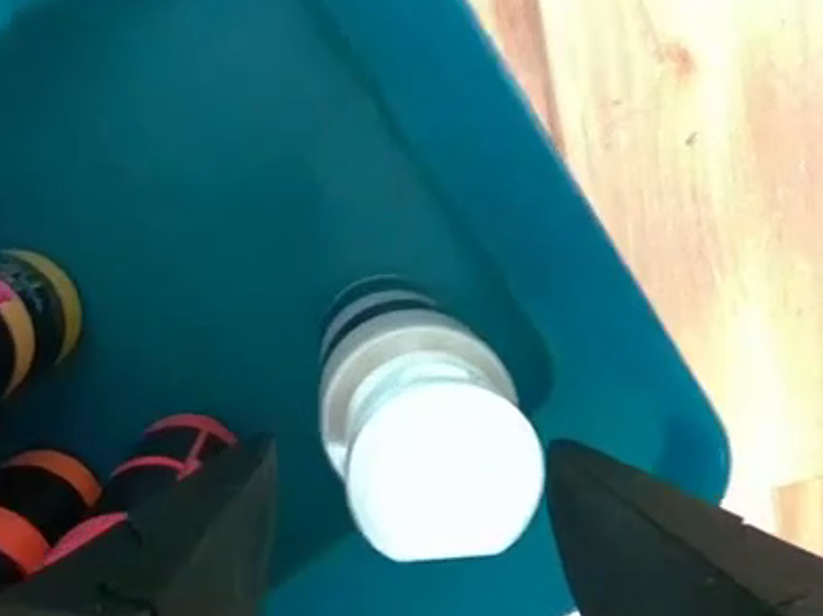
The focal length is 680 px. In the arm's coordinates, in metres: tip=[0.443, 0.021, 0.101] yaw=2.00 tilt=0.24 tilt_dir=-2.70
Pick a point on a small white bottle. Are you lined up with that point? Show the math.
Small white bottle: at (432, 443)
Spot straight below the gripper: (414, 464)
Offset right in the image: about 0.002 m
Offset up in the image: about 0.008 m
Image right, in the arm's axes = (cos(yaw), sin(yaw)) = (cos(2.00), sin(2.00)) = (-0.416, 0.909)
Image up, in the arm's axes = (-sin(yaw), cos(yaw)) = (-0.909, -0.416)
Move = offset right * image right + offset up * image up = 0.002 * (-0.416, 0.909) + 0.008 * (-0.909, -0.416) = (-0.008, -0.002) m
Goal = tip + move = (0.443, 0.021) + (-0.008, -0.002) = (0.435, 0.019) m
Distance to move = sqrt((-0.008)^2 + (-0.002)^2) = 0.008 m
Lined up (within 0.02 m)? 0.008 < 0.02, so yes
